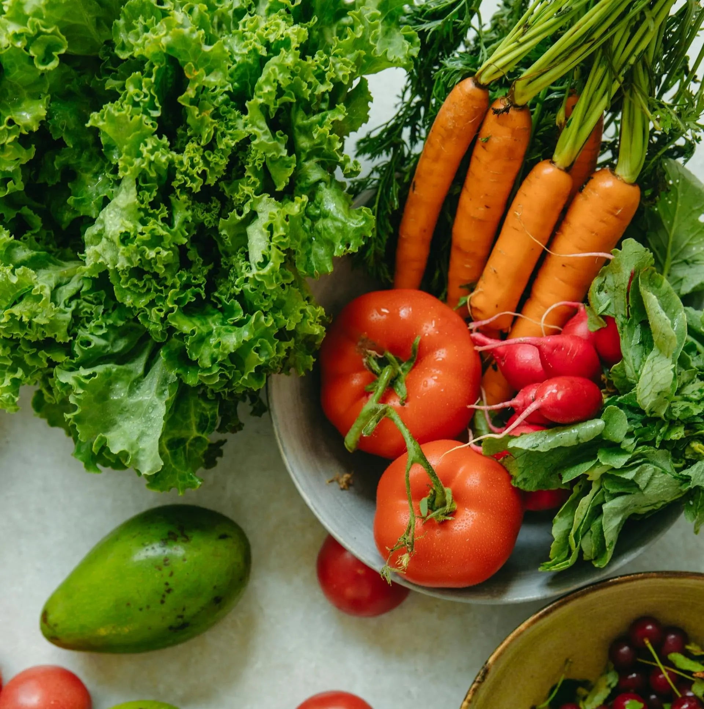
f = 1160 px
Input: Quick check: the green avocado located at (150,583) wider than 0.062 m?
Output: Yes.
Input: Planning a pinch grasp on the gray ceramic plate located at (356,504): how wide is it, in meters?
Output: 0.228 m.
Input: What is the true length of the orange carrot located at (436,178), not its size in pixels, in meters?
Output: 0.135 m.
Input: Need the red radish located at (554,354)'s length. Give it in meters.
Output: 0.077 m.
Input: How far should the jaws open to grab the bunch of radishes located at (554,377), in meters?
Output: 0.104 m.
Input: Give your best guess for how wide the red tomato located at (424,381) is. Give it in meters.
Output: 0.101 m.
Input: What does the green avocado located at (150,583) measure lengthwise, in meters?
Output: 0.142 m.
Input: For the log: distance between the orange carrot located at (436,178) and the red radish located at (554,354), in meters?
Output: 0.129 m.
